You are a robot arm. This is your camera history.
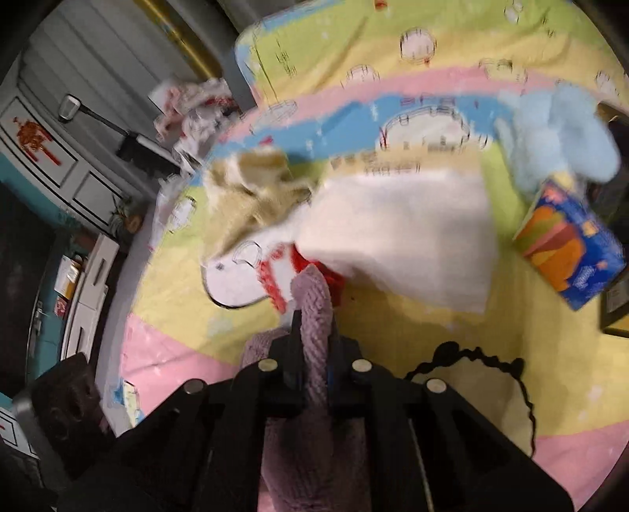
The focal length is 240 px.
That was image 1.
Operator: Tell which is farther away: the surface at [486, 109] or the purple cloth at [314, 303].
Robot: The farther one is the surface at [486, 109].
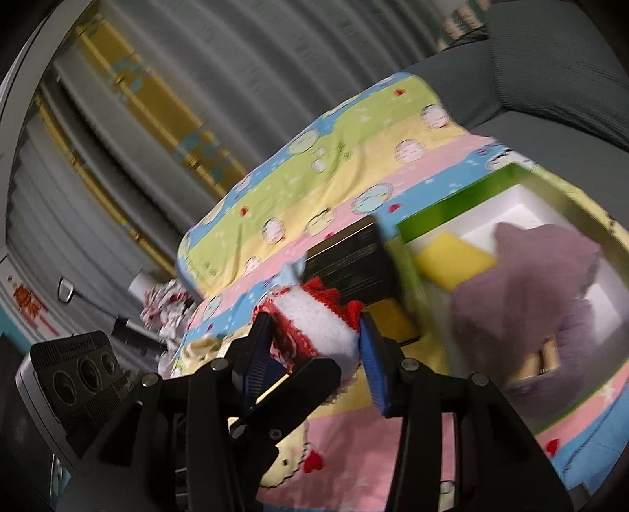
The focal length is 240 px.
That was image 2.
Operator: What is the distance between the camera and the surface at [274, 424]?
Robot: I'd say 74 mm.
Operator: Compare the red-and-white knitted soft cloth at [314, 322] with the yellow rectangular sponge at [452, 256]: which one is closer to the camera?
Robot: The red-and-white knitted soft cloth is closest.
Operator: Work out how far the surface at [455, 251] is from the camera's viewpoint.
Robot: I'd estimate 251 mm.
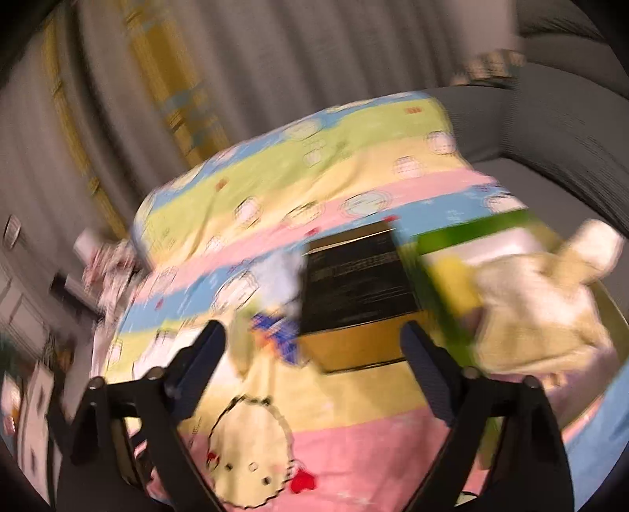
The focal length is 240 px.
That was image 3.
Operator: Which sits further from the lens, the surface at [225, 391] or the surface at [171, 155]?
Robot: I think the surface at [171, 155].
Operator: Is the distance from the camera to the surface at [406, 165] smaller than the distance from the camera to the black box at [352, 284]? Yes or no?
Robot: no
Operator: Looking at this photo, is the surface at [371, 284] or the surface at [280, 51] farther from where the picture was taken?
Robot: I think the surface at [280, 51].
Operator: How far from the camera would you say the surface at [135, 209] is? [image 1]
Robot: Depth: 1753 mm.
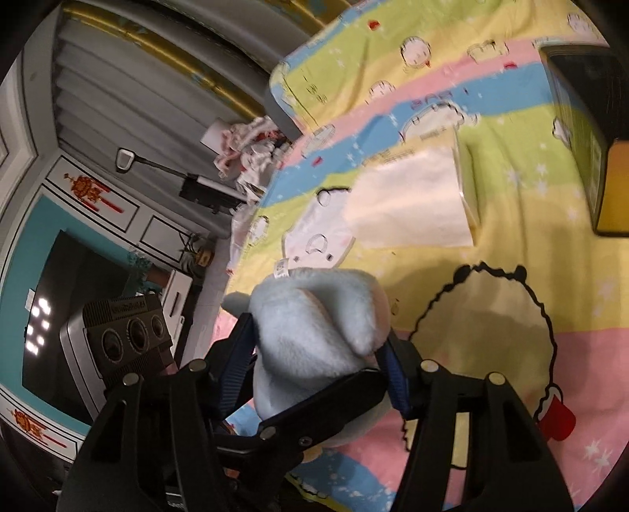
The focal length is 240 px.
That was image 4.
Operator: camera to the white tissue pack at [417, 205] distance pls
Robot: I'd estimate 174 mm.
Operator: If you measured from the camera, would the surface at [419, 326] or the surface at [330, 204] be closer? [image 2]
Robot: The closer one is the surface at [419, 326].
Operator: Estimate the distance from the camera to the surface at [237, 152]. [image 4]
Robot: 705 mm from the camera.
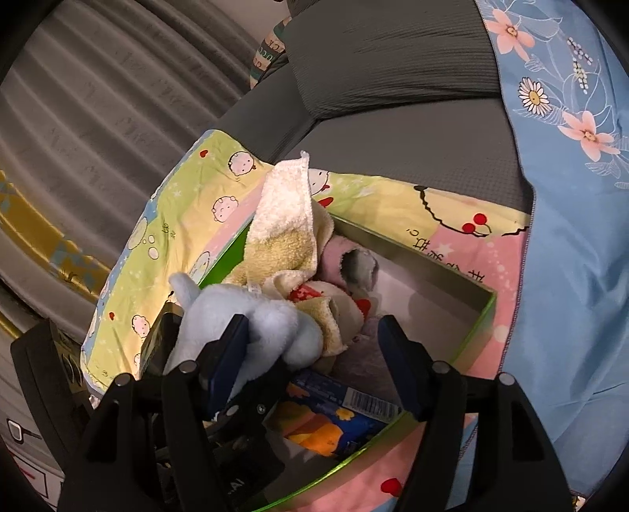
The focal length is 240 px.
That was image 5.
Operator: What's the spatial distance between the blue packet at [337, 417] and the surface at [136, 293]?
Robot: roughly 690 mm
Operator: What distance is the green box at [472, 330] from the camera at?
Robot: Somewhere near 86 mm.
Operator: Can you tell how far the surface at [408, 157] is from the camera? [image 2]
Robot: I'd estimate 539 mm.
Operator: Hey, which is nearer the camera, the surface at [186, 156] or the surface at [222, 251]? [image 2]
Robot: Closer: the surface at [222, 251]
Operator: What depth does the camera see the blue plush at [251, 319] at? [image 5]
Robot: Roughly 110 mm from the viewpoint.
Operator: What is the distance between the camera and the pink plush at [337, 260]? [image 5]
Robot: It's roughly 185 mm from the lens.
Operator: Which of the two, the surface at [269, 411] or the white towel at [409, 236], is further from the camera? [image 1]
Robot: The white towel at [409, 236] lies farther out.
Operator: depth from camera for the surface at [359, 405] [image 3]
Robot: 218 mm, roughly.
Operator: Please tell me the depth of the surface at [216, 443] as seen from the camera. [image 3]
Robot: That's 217 mm.
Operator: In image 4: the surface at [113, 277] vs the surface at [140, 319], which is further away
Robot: The surface at [113, 277] sits farther back.
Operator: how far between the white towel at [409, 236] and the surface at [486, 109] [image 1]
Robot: They're about 227 mm apart.
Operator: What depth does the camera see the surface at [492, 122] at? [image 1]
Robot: Around 178 mm.
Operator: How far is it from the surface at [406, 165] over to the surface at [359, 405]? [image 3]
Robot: Looks like 554 mm.
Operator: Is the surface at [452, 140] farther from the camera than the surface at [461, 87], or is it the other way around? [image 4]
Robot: That's the surface at [461, 87].
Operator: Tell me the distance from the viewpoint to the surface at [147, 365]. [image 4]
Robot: 105 mm from the camera.
